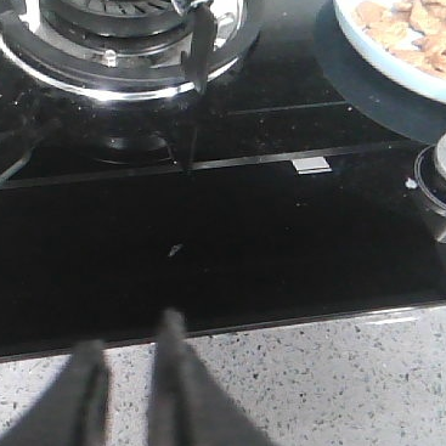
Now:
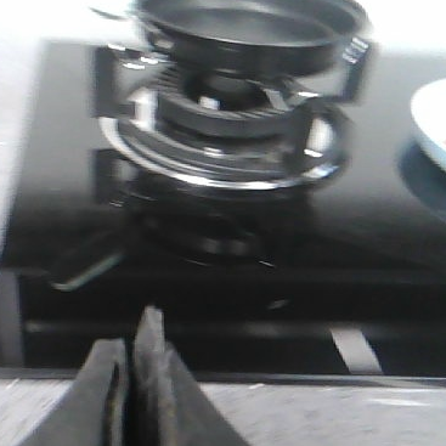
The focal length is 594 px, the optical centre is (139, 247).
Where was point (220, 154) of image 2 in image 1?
[118, 56]
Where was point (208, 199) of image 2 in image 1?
[110, 113]
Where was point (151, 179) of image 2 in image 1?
[46, 94]
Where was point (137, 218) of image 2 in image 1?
[33, 150]
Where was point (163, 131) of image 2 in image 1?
[53, 28]
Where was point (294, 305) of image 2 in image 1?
[195, 245]
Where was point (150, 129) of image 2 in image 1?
[38, 27]
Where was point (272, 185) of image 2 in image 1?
[176, 91]
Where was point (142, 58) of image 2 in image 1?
out of view
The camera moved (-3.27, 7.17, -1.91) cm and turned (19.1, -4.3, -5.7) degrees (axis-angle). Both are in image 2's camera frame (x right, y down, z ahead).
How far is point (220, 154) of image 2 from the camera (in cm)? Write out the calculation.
Same point in image 1: (118, 56)
Lens distortion: small
Corrected for the turn = (118, 56) rotated by (-19.1, 4.3, 5.7) degrees = (171, 261)
Disparity in y = 261 − 154 = 107 px
Pixels from centre = 261 − 247 = 14 px
Depth = (focal length × move down − pixels from centre × move ahead) ÷ disparity = (594 × 7.17 − 14 × (-1.91)) ÷ 107 = (4258.98 − (-26.74)) ÷ 107 = 4285.72 ÷ 107 = 40.1 cm
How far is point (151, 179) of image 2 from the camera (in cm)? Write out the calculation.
Same point in image 1: (46, 94)
Lens distortion: small
Corrected for the turn = (46, 94) rotated by (-19.1, 4.3, 5.7) degrees = (99, 290)
Disparity in y = 290 − 179 = 111 px
Pixels from centre = 290 − 247 = 43 px
Depth = (focal length × move down − pixels from centre × move ahead) ÷ disparity = (594 × 7.17 − 43 × (-1.91)) ÷ 111 = (4258.98 − (-82.13)) ÷ 111 = 4341.11 ÷ 111 = 39.1 cm
